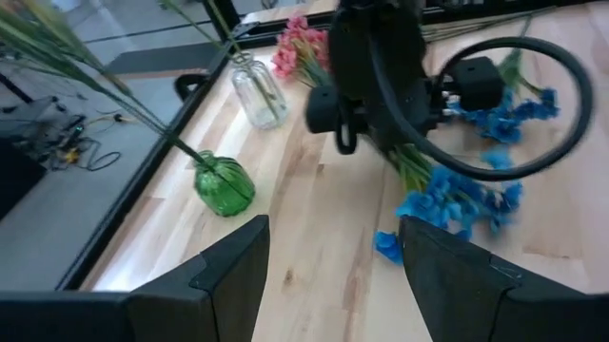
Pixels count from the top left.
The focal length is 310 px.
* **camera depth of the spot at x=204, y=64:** 2.6 meters
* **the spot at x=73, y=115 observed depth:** 2.7 meters
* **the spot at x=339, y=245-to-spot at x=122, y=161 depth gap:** 1.7 meters
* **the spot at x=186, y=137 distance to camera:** 0.5 meters
